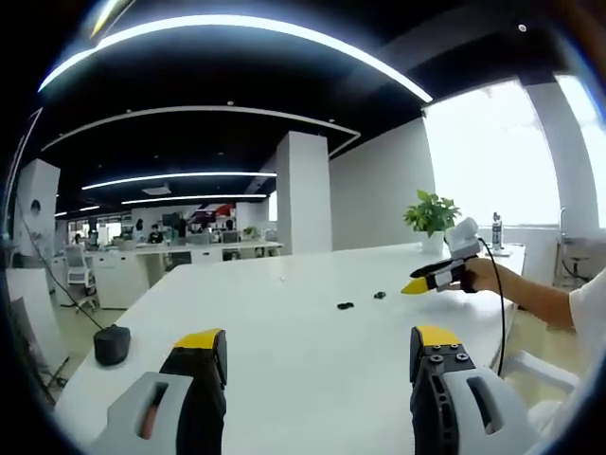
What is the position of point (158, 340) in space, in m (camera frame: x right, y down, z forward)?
(-0.217, 0.144, 0.196)

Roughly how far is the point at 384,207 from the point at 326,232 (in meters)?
1.151

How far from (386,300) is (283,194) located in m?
3.341

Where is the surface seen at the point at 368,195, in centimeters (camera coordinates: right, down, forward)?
(102.0, -77.0, 342.0)

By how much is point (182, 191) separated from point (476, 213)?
21.641 ft

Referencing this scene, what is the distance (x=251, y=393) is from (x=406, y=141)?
330.4 cm

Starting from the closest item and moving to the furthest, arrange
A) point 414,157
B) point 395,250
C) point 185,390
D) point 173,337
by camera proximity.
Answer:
point 185,390 < point 173,337 < point 395,250 < point 414,157

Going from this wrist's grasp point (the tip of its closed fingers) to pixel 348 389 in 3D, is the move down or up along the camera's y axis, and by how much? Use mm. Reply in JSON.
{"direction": "down", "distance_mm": 92}

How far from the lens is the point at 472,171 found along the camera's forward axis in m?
1.812

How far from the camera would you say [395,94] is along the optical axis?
201.9 centimetres

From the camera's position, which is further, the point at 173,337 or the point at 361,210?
the point at 361,210

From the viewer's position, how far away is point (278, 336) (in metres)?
0.256

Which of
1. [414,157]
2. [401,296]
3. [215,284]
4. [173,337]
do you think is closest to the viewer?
[173,337]

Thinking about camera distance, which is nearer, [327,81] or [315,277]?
[315,277]

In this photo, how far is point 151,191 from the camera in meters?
4.135

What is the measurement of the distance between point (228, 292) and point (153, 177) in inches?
211.19

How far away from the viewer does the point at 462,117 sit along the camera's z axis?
5.597ft

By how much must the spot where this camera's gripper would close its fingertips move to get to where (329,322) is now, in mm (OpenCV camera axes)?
(32, 84, 179)

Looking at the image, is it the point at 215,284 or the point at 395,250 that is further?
the point at 395,250

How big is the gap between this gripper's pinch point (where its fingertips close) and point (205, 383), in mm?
79

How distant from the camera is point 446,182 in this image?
2.172m

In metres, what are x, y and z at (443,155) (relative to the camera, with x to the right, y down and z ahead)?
(1.801, -1.132, 2.133)

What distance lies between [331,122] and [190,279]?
321.4 centimetres

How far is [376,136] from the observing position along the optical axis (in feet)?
10.240

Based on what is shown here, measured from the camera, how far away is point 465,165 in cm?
188.2

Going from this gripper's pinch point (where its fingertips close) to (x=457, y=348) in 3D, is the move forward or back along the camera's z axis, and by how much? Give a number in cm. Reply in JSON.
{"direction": "back", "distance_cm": 6.0}

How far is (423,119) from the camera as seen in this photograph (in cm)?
222.6
